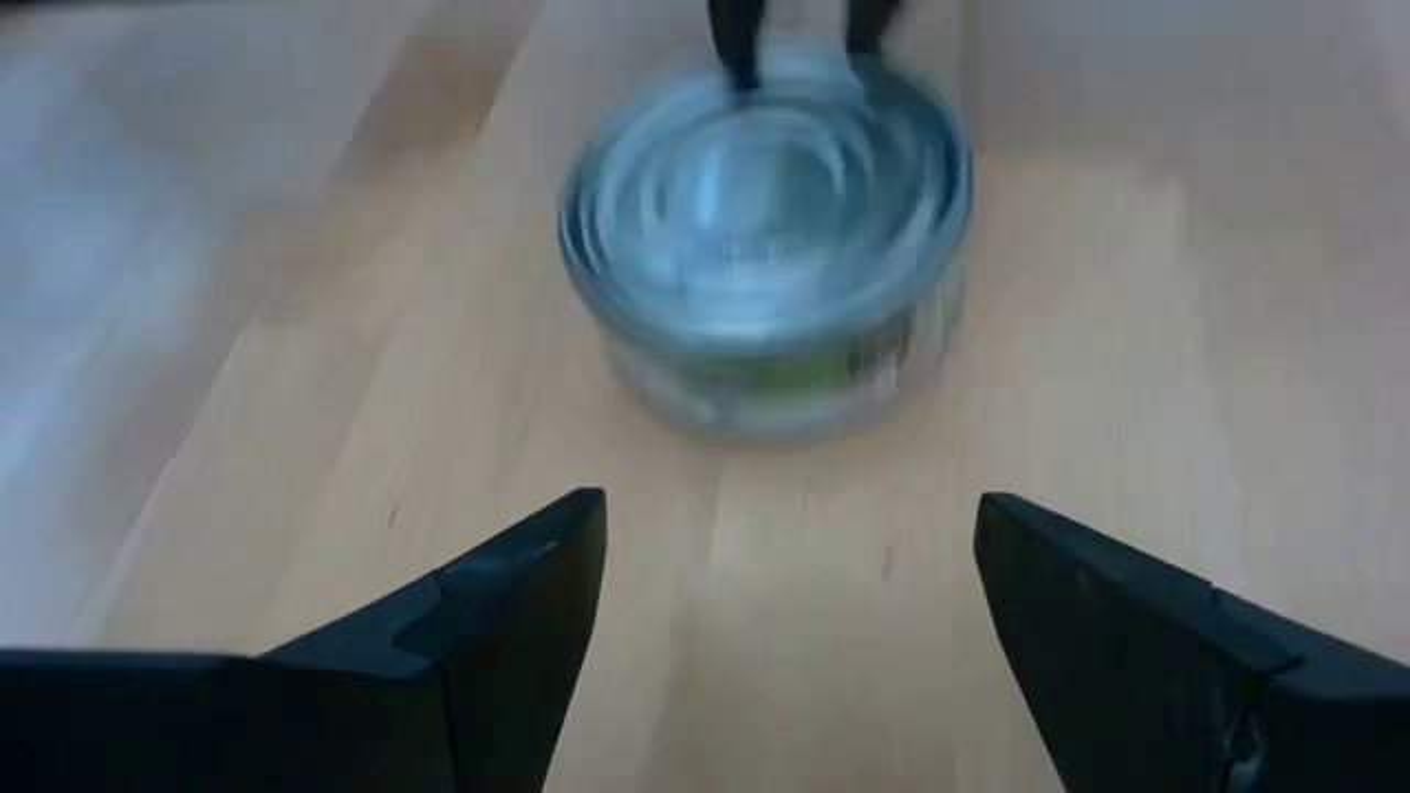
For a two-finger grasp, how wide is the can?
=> About 7.9 cm
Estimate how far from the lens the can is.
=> About 14.2 cm
